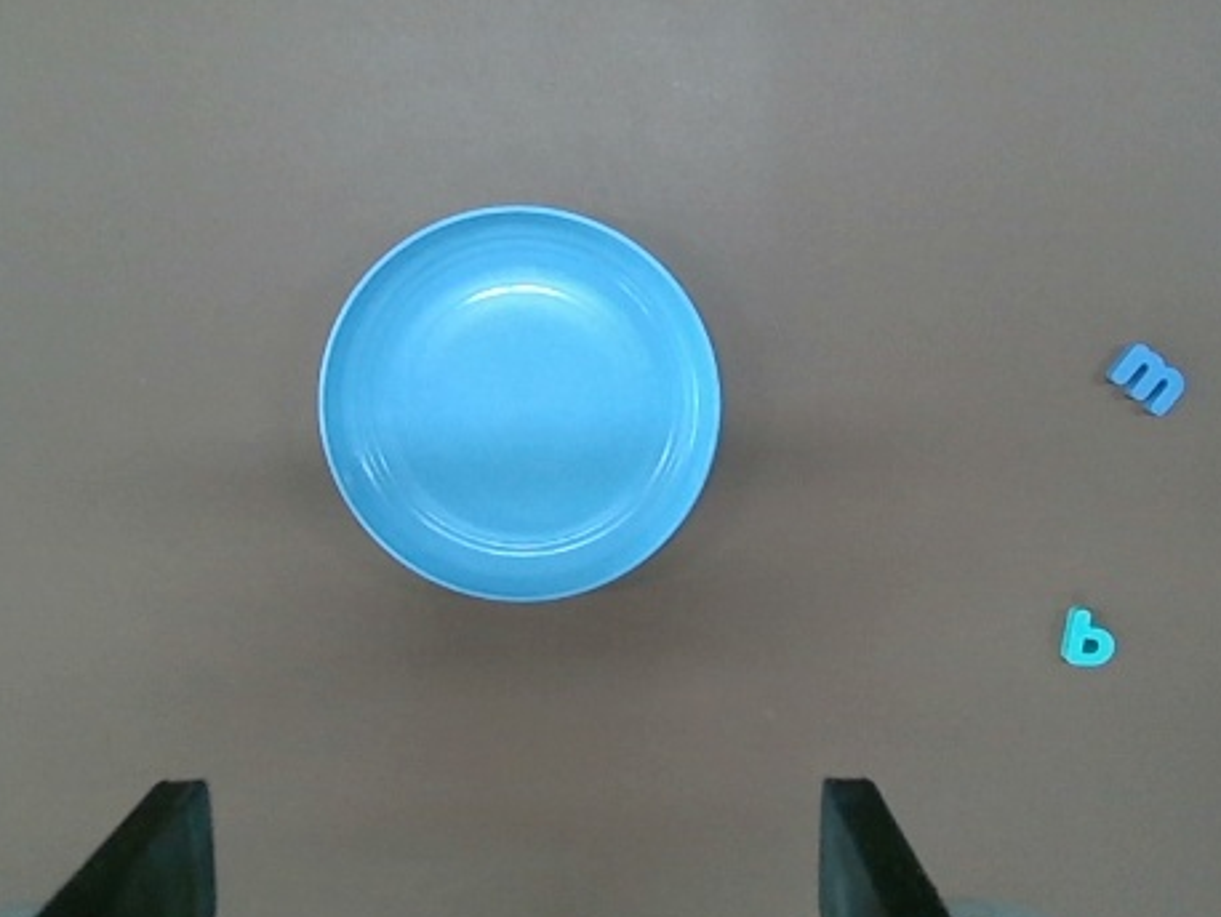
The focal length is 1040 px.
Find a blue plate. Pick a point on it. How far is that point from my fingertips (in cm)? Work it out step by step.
Where the fingertips would meet: at (519, 802), depth ≈ 16.4 cm
Blue plate: at (518, 371), depth ≈ 52.6 cm
Forward = object depth − fingertip depth = 52.6 − 16.4 = 36.2 cm
Right of the fingertips ≈ -2.3 cm
Down from the fingertips ≈ -8.2 cm
Distance = √(forward² + right² + down²) = √(36.2² + (-2.3)² + (-8.2)²) = 37.2 cm
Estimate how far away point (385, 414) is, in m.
0.52
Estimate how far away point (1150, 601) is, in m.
0.56
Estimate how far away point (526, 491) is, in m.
0.53
